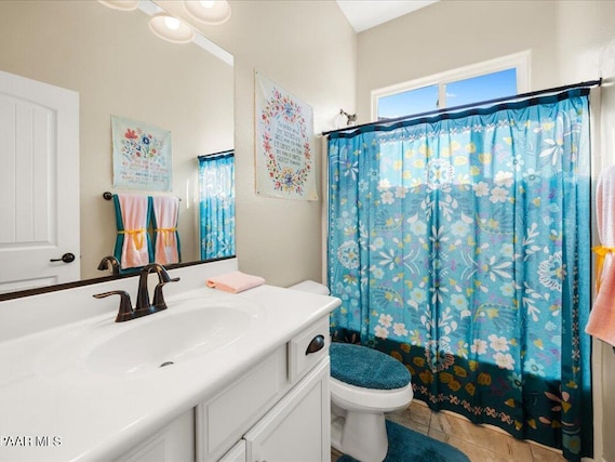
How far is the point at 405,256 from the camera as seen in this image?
1.72 m

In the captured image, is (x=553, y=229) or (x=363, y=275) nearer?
(x=553, y=229)

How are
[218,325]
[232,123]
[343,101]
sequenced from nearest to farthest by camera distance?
[218,325] → [232,123] → [343,101]

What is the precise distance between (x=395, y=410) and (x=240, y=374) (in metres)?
0.92

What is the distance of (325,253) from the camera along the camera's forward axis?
207 centimetres

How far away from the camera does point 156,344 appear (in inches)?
32.3

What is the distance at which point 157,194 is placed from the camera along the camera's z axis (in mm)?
1019

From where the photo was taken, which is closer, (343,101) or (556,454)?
(556,454)

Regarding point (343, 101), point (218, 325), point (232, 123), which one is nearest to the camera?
point (218, 325)

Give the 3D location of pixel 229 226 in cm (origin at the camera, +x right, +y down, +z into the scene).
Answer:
(-37, -2, 130)

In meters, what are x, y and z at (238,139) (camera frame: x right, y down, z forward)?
(-0.34, -0.44, 1.33)

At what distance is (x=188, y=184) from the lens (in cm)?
113

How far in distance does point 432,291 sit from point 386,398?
2.28ft

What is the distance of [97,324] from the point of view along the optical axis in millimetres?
779

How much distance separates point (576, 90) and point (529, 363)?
1340mm

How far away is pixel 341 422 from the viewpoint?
1514 millimetres

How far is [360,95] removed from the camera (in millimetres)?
2491

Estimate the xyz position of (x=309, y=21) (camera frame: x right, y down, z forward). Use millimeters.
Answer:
(10, -1390, 1837)

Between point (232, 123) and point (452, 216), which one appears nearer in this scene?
point (232, 123)

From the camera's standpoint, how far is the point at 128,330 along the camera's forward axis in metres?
0.76

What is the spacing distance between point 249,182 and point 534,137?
57.2 inches

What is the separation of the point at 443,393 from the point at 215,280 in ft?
4.98

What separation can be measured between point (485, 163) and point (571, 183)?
1.19 ft
